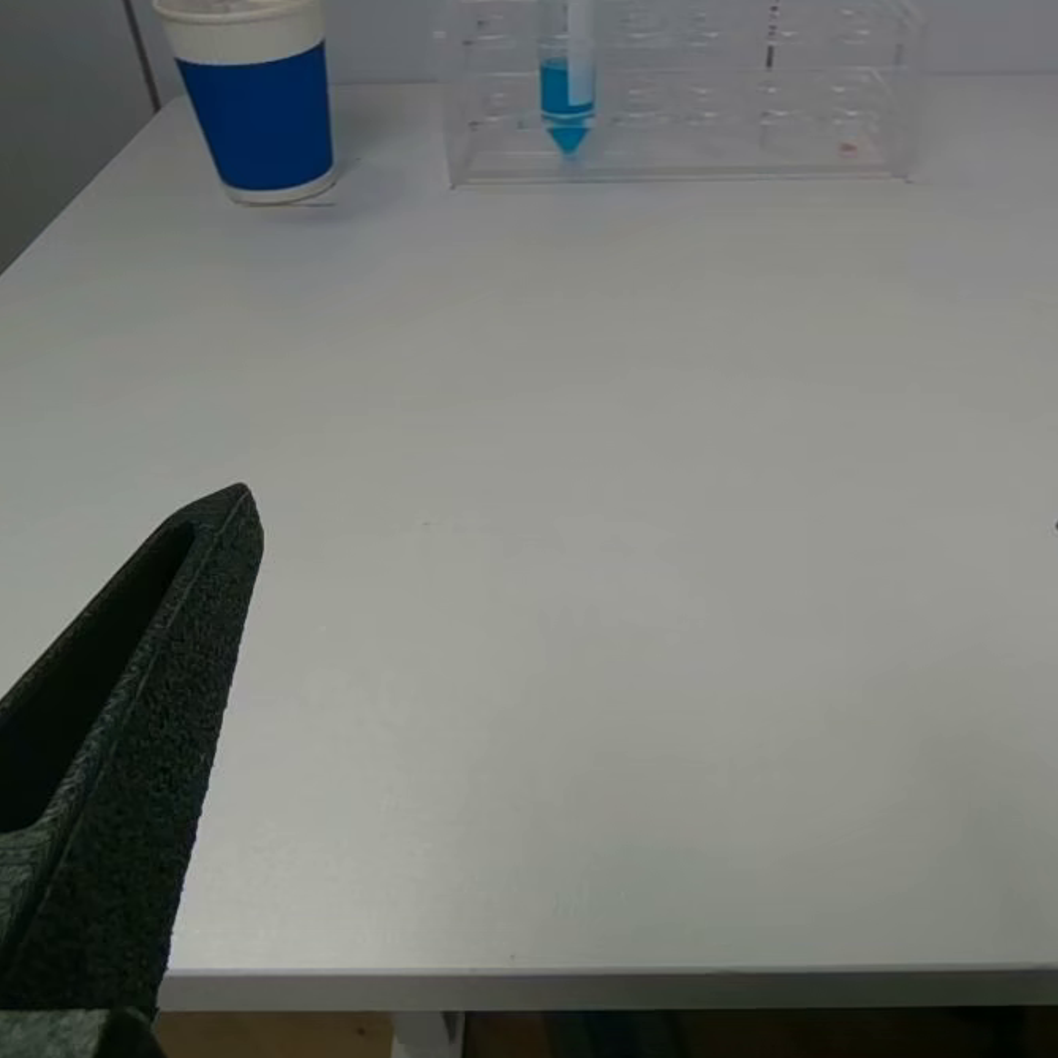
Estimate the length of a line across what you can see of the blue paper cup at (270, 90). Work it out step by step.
True size ~ 6.4 cm
Endpoints: (190, 96), (326, 86)
Size in the image = sqrt((326 - 190)**2 + (96 - 86)**2) = 136 px
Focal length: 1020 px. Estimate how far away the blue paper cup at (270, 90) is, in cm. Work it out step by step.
Distance from the camera = focal length * true size / size in the image = 1020 * 6.4 / 136 = 48.0 cm
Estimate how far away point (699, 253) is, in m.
0.467
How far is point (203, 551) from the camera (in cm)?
10.6
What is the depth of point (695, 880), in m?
0.235
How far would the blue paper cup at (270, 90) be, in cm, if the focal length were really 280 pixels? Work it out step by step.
Distance from the camera = focal length * true size / size in the image = 280 * 6.4 / 136 = 13.2 cm
